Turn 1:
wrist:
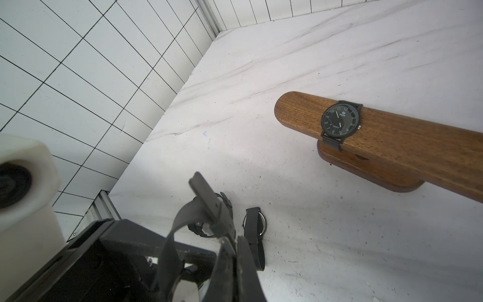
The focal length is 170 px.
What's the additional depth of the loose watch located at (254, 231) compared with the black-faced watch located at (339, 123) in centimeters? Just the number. 5.2
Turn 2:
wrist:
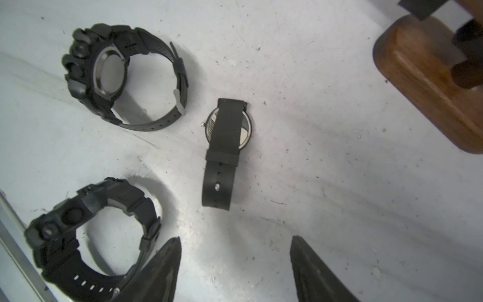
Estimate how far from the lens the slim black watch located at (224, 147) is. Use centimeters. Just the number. 11.6
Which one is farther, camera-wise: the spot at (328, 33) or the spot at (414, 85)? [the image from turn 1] spot at (328, 33)
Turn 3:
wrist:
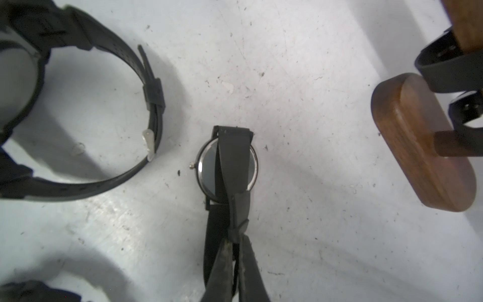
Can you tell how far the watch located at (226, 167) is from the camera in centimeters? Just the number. 9.2
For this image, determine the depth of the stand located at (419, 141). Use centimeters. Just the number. 13.7
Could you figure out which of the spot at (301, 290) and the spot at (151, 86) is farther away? spot at (301, 290)
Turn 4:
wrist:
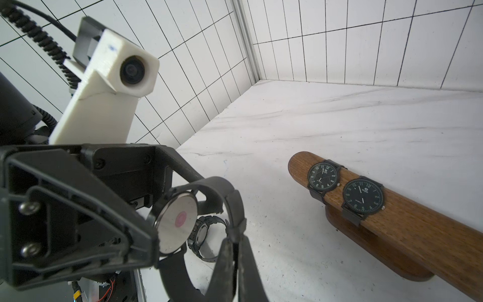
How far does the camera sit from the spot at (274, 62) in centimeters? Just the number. 70.2
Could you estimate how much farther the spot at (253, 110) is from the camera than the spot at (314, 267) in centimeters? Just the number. 38.5
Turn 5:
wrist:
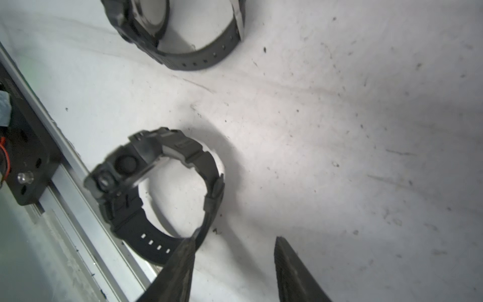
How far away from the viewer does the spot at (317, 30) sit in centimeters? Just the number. 13.5
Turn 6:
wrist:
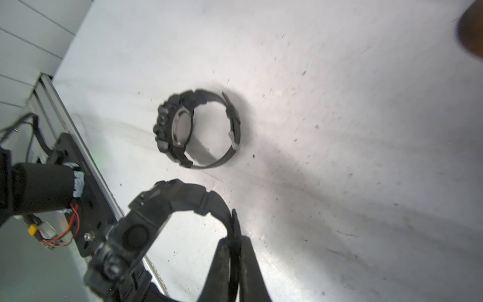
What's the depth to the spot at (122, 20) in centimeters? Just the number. 26.3
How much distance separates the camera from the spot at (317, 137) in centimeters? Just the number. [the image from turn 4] 41.8
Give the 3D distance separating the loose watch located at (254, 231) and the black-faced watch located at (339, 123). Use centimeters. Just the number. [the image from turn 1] 17.9
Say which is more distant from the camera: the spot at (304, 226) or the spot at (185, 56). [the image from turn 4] spot at (185, 56)
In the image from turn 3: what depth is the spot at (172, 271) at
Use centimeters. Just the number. 9.7
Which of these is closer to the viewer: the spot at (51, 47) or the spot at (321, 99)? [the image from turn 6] spot at (321, 99)
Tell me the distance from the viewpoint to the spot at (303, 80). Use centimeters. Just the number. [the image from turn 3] 12.9
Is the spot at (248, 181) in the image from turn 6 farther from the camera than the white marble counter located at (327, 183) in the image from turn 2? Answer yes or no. Yes.
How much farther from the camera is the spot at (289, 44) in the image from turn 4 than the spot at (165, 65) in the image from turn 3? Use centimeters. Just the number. 50.5
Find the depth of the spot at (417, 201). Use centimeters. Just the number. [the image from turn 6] 12.2
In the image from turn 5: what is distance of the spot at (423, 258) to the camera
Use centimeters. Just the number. 13.0
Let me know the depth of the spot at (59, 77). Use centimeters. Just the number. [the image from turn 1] 42.8
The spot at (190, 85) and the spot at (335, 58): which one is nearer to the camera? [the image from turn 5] spot at (335, 58)
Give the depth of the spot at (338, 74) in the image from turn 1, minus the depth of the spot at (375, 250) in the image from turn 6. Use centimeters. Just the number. 20.5
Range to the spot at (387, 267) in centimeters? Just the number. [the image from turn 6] 12.6
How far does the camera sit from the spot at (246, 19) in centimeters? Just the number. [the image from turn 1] 59.9
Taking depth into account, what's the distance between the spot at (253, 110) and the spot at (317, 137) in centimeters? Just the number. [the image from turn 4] 27.7
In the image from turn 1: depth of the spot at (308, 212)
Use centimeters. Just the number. 25.6
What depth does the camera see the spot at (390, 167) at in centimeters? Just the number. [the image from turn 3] 15.1
